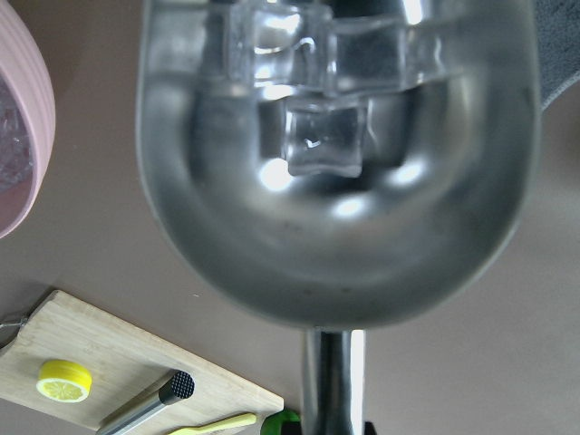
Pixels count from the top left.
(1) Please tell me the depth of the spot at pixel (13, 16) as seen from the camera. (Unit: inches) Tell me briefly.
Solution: The spot at pixel (13, 16) sits 9.1 in from the camera.
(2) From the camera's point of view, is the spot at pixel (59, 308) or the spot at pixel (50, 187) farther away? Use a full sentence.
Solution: Comparing the spot at pixel (59, 308) and the spot at pixel (50, 187), the more distant object is the spot at pixel (59, 308).
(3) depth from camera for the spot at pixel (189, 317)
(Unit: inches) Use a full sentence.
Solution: The spot at pixel (189, 317) has a depth from the camera of 18.4 in.
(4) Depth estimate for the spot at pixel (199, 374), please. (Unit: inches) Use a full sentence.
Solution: The spot at pixel (199, 374) has a depth from the camera of 20.1 in.
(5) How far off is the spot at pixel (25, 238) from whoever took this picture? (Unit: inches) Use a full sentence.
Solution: The spot at pixel (25, 238) has a depth from the camera of 15.5 in.
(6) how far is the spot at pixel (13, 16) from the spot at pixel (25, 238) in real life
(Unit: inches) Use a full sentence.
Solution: Going straight from the spot at pixel (25, 238) to the spot at pixel (13, 16) covers 9.1 in.
